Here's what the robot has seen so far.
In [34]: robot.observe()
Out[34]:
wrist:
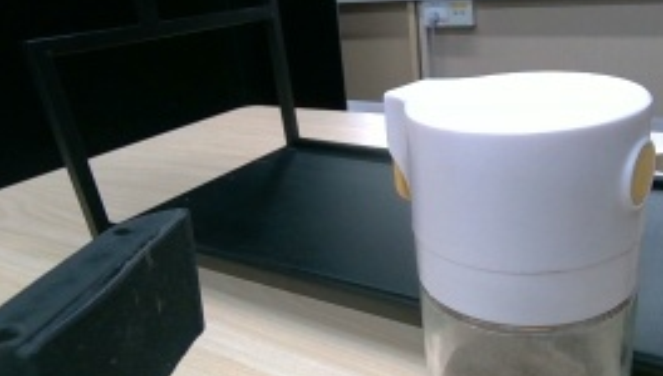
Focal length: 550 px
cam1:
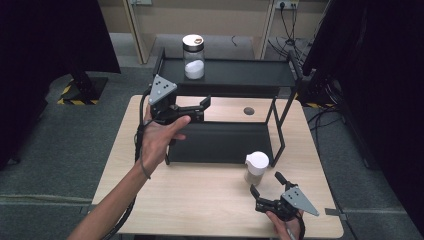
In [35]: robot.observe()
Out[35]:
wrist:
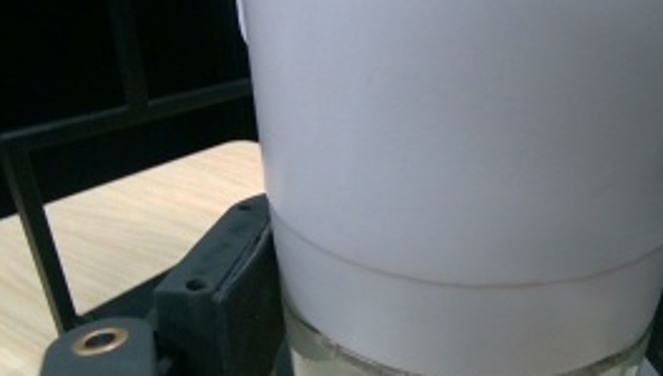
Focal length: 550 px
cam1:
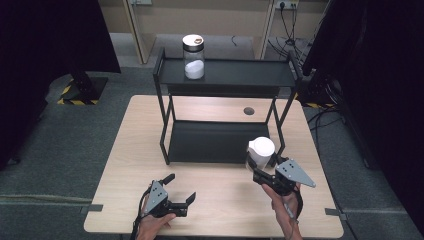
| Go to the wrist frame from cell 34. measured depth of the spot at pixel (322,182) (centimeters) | 42.5 |
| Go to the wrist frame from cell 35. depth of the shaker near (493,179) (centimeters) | 5.1 |
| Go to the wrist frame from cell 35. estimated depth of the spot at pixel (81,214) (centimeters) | 54.3 |
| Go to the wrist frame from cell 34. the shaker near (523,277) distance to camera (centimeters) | 12.3 |
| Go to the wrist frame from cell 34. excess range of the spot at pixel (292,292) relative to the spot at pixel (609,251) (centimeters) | 19.1 |
